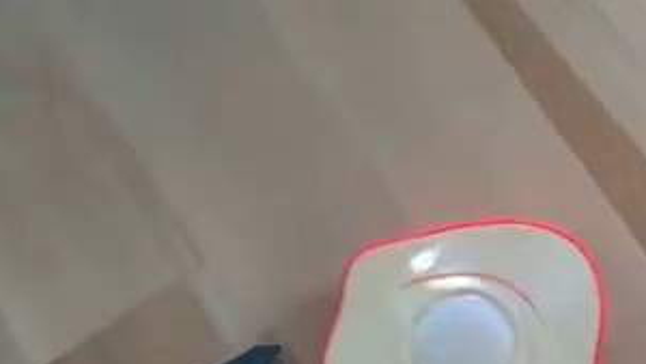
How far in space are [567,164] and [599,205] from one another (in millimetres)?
13

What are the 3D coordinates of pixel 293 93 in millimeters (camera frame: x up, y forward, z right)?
(21, 179, -6)

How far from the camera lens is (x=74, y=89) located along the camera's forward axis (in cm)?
18.1

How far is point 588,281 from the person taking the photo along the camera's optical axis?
0.13 meters

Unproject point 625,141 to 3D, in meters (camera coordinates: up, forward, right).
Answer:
(0.011, 0.171, 0.078)

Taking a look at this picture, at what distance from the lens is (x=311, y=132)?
17.6 centimetres

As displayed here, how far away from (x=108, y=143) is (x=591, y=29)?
0.411 feet

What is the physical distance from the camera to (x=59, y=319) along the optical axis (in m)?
0.17

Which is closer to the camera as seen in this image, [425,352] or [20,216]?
[425,352]

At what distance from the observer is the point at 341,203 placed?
6.71 inches

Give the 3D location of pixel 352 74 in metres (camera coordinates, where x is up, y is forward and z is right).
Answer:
(0.027, 0.179, 0.008)

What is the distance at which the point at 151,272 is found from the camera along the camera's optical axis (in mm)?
168

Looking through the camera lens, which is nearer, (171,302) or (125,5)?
(171,302)

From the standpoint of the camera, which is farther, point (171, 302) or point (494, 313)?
point (171, 302)

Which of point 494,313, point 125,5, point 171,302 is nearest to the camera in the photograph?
point 494,313

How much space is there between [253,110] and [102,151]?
1.45 inches

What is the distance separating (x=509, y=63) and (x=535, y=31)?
0.039ft

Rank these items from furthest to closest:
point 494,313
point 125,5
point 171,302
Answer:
point 125,5
point 171,302
point 494,313

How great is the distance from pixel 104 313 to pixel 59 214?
26 mm

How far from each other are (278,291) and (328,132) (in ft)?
0.13

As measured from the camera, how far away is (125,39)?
7.24 inches

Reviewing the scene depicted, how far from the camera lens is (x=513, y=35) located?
180mm

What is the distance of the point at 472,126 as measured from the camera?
0.572ft
